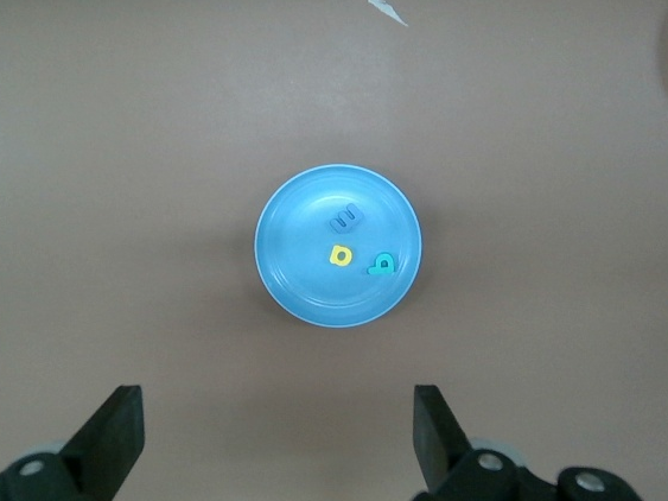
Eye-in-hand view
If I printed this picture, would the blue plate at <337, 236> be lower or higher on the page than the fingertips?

higher

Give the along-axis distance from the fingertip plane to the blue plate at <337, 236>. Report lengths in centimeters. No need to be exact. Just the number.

40

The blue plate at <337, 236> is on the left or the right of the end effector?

right

